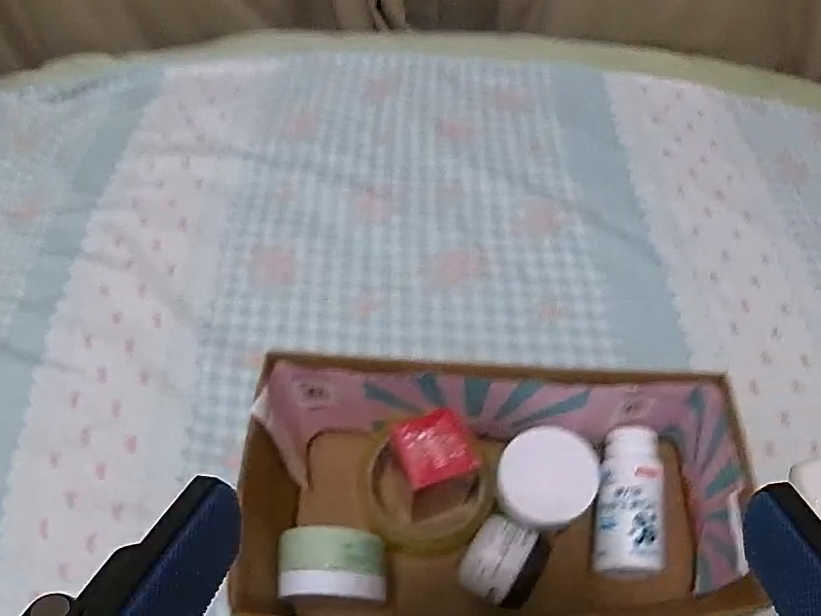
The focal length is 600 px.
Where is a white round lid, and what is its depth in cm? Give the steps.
Position in the image: (545, 476)
Opposite edges: (496, 478), (598, 478)
Span in pixels = 598 - 496 = 102 px
Physical span ≈ 7.0 cm
Depth = focal length · physical span / span in pixels = 600 · 7.0 / 102 = 41.2 cm
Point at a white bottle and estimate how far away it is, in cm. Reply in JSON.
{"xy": [627, 546], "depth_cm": 37.3}
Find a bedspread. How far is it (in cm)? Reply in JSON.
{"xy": [44, 288], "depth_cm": 48.9}
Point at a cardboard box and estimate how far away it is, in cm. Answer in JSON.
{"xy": [319, 415], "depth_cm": 41.5}
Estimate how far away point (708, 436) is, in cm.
40.4
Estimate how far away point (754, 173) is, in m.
0.678
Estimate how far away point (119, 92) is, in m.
0.676
